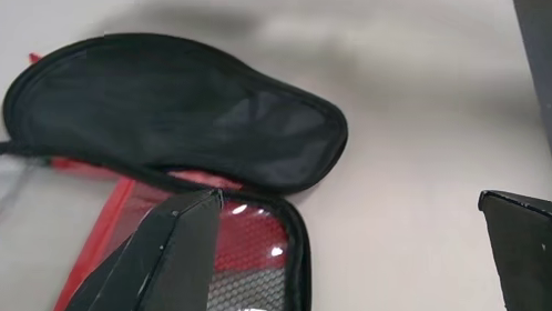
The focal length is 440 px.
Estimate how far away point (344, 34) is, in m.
0.465
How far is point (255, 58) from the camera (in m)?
0.428
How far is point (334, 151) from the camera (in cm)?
31.8
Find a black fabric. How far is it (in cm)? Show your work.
Pixel: (155, 101)
Endpoints: (18, 78), (346, 136)
Size in pixels = sqrt((346 - 18)^2 + (136 - 78)^2) = 333 px
Real size: about 27.4 cm
Depth = focal length * real size / size in pixels = 440 * 27.4 / 333 = 36.2 cm
